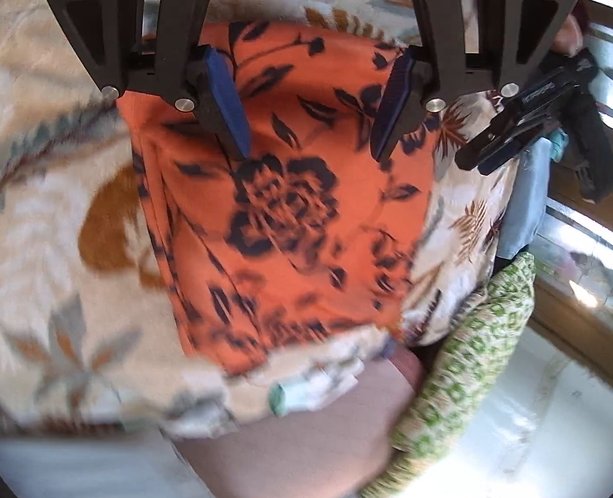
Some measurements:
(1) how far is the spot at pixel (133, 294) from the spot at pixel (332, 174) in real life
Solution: 177 mm
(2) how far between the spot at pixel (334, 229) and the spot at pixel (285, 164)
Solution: 63 mm
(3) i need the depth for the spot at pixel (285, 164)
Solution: 141 mm
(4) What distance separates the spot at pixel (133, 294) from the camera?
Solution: 179 mm
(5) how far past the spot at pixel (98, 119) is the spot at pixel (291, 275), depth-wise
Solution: 77 mm
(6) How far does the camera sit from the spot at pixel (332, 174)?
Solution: 157 mm
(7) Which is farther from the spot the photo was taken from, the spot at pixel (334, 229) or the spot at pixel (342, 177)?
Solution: The spot at pixel (334, 229)
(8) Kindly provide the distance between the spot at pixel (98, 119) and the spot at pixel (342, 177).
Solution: 158 mm
